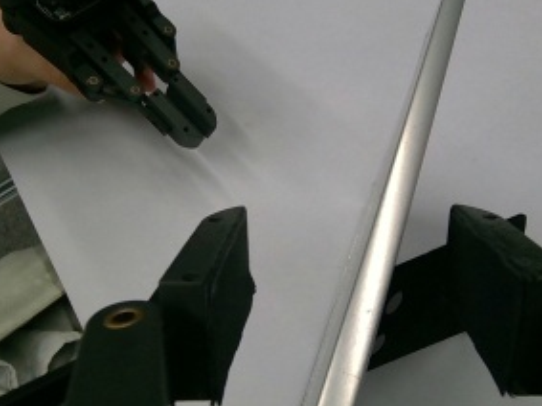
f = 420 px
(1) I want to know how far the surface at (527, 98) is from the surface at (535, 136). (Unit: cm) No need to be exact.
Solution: 4
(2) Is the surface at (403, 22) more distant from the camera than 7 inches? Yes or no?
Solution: Yes
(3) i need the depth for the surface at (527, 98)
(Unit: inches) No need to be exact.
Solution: 11
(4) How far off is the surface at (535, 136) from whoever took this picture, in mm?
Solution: 258
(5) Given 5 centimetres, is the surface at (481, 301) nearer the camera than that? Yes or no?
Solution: No
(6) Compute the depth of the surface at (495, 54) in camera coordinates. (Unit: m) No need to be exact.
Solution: 0.30
